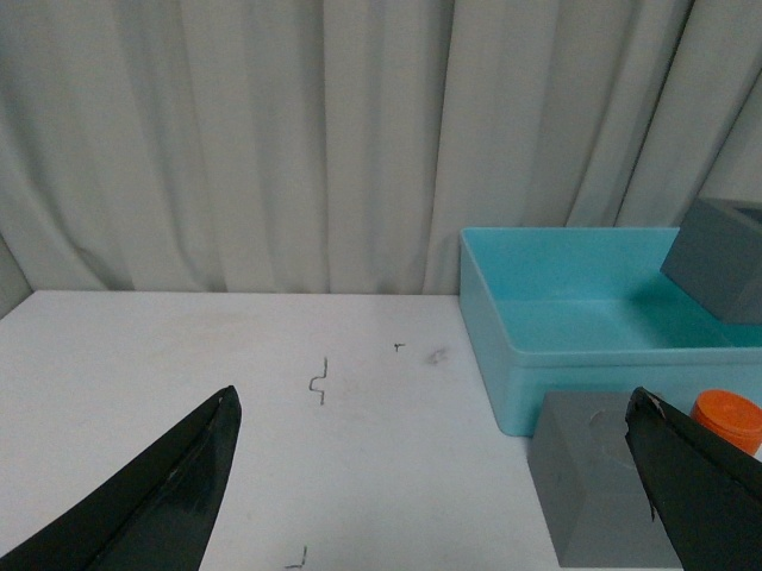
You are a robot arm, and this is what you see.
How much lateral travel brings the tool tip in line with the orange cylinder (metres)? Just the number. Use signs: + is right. 0.238
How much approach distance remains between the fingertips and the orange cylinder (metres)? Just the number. 0.169
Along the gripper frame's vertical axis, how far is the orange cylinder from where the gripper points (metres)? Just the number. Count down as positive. 0.173
